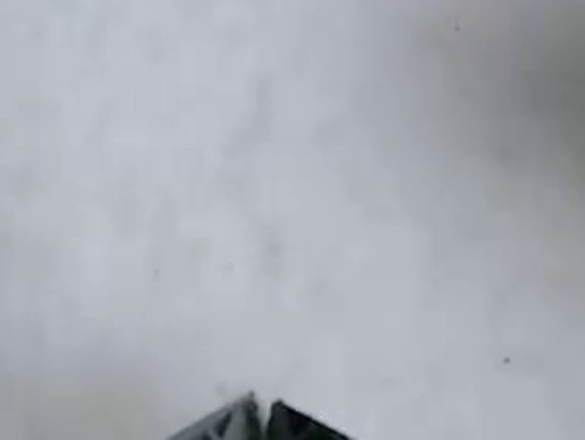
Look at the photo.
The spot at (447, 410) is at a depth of 17 centimeters.
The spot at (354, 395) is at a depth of 17 centimeters.
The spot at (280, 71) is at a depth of 20 centimeters.
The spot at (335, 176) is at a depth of 19 centimeters.
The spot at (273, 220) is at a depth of 19 centimeters.
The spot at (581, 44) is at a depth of 19 centimeters.
